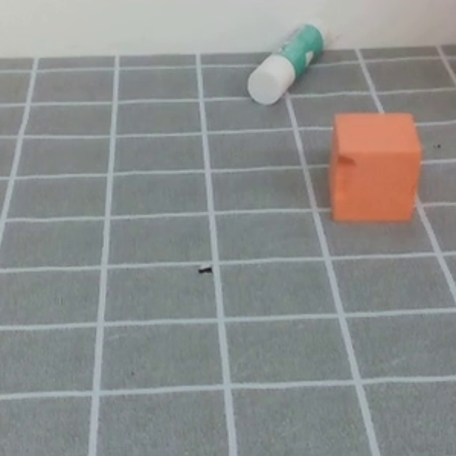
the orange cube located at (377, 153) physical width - 4 centimeters.
